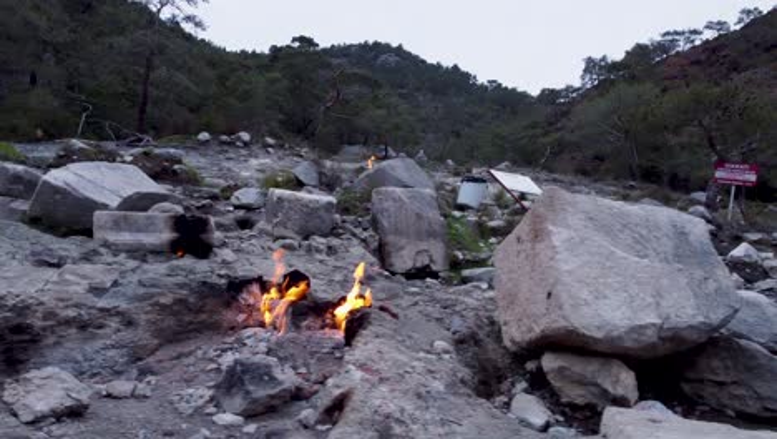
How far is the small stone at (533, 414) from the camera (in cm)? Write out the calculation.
Endpoints: (511, 398), (552, 421)
Real size ≈ 24.8 cm
Size in the image = √((552 − 511)² + (421 − 398)²) = 47 px
Focal length ≈ 660 px
Depth = focal length × real size / size in the image = 660 × 24.8 / 47 = 348.3 cm
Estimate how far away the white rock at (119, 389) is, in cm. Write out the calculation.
Endpoints: (104, 388), (136, 388)
Real size ≈ 15.8 cm
Size in the image = 136 − 104 = 32 px
Depth = focal length × real size / size in the image = 660 × 15.8 / 32 = 325.9 cm
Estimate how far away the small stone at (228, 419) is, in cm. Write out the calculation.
Endpoints: (211, 418), (245, 420)
Real size ≈ 15.6 cm
Size in the image = √((245 − 211)² + (420 − 418)²) = 34 px
Depth = focal length × real size / size in the image = 660 × 15.6 / 34 = 302.8 cm
